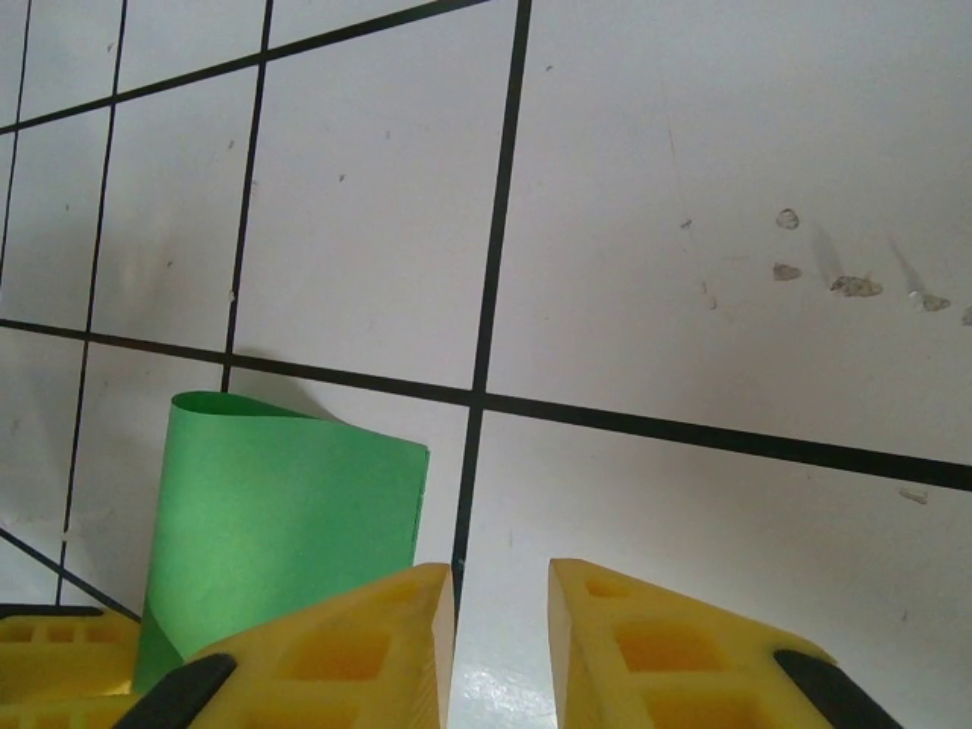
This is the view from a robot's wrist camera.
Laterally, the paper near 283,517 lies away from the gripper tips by 0.060 metres to the left.
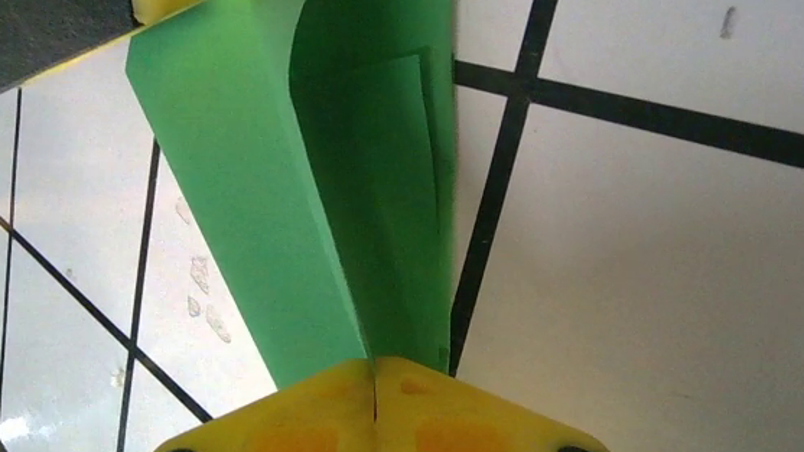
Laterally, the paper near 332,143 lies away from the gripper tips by 0.008 metres to the left.
